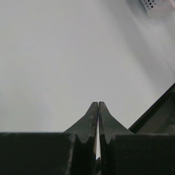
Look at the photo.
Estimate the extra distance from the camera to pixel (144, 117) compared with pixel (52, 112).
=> ~10.2 centimetres
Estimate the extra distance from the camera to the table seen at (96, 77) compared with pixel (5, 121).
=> ~9.6 centimetres
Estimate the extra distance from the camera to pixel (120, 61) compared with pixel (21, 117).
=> ~12.7 centimetres
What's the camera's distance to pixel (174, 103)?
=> ~46.5 centimetres
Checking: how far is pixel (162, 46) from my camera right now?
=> ~50.6 centimetres
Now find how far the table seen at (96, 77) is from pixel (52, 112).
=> ~12.8 centimetres
